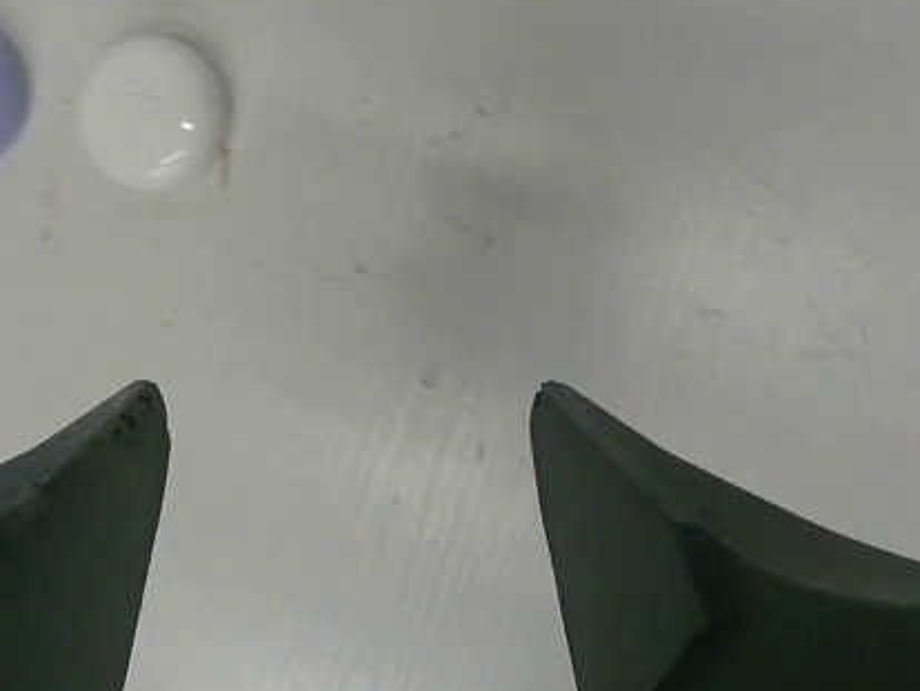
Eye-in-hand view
How wide should I open the fingers to get around the white disc?
Answer: approximately 0.048 metres
